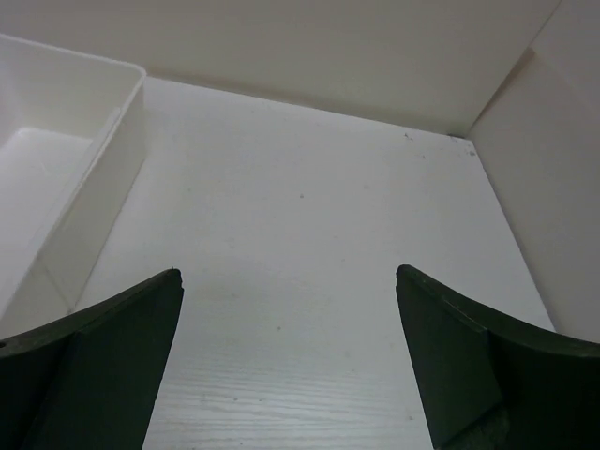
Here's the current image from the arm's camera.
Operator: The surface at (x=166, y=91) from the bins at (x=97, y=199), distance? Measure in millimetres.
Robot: Estimated: 227 mm.
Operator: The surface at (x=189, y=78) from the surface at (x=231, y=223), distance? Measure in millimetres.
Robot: Estimated: 255 mm.
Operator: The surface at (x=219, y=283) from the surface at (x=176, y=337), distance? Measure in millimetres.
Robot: Estimated: 57 mm.
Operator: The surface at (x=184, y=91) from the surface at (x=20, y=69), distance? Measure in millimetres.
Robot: Estimated: 170 mm.
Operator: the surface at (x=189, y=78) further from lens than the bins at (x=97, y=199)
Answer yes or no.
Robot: yes
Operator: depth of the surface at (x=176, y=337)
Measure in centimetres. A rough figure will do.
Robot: 28 cm or so.
